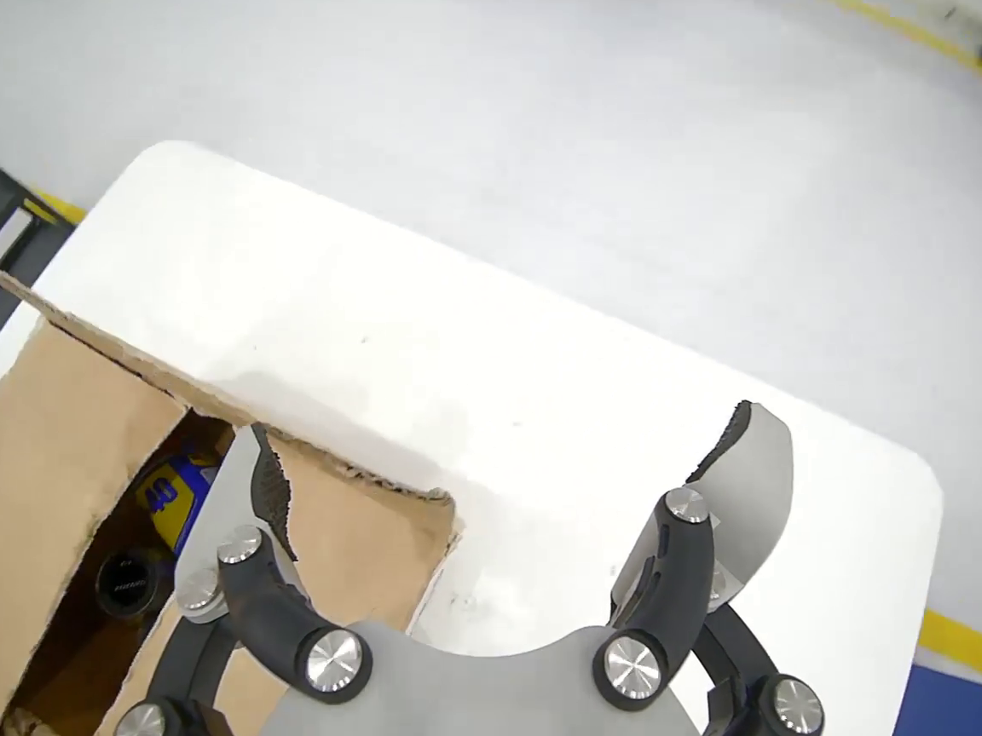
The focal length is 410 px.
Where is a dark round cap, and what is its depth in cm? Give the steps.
Position in the image: (127, 585)
Opposite edges: (134, 547), (134, 619)
Span in the image = 619 − 547 = 72 px
Physical span ≈ 5.2 cm
Depth = focal length × physical span / span in the image = 410 × 5.2 / 72 = 29.6 cm
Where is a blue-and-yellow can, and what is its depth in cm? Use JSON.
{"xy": [167, 495], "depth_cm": 32.1}
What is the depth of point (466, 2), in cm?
149.1
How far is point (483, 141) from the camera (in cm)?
131.9
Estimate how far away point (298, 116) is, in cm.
135.3
